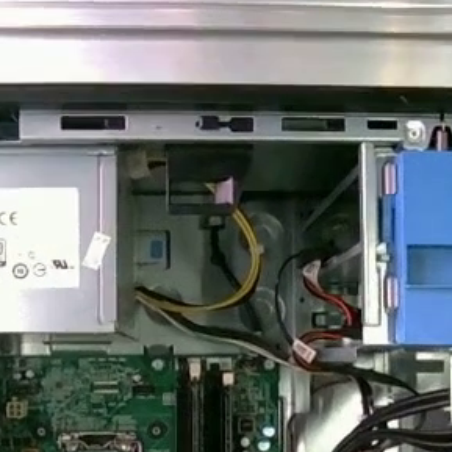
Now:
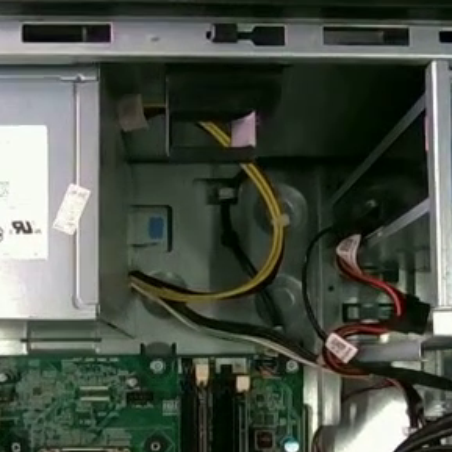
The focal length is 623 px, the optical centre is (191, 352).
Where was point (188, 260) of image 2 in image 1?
[183, 276]
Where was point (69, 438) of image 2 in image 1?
[85, 424]
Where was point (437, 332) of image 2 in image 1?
[366, 342]
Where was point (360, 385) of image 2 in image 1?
[326, 380]
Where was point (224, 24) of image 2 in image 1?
[208, 116]
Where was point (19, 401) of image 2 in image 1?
[44, 393]
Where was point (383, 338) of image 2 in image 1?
[345, 341]
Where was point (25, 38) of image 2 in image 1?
[63, 126]
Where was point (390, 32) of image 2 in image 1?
[331, 121]
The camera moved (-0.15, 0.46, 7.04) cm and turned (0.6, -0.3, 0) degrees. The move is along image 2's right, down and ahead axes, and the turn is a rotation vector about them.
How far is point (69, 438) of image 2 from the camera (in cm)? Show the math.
In image 1: (85, 424)
Lens distortion: small
With the camera's turn undone = (85, 424) rotated by (-0.6, 0.3, 0) degrees = (88, 431)
Disparity in x = 88 - 69 = 19 px
Pixels from centre = 88 - 191 = -103 px
Depth = (focal length * move right - pixels from centre * move ahead) / disparity = (623 * (-0.15) - (-103) * 7.04) / 19 = (-93.45 - (-725.12)) / 19 = 631.67 / 19 = 33.2 cm
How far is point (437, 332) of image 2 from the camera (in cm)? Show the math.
In image 1: (366, 342)
Lens distortion: small
With the camera's turn undone = (366, 342) rotated by (-0.6, 0.3, 0) degrees = (370, 349)
Disparity in x = 370 - 437 = -67 px
Pixels from centre = 370 - 191 = 179 px
Depth = (focal length * move right - pixels from centre * move ahead) / disparity = (623 * (-0.15) - 179 * 7.04) / (-67) = (-93.45 - 1260.16) / (-67) = -1353.61 / (-67) = 20.2 cm
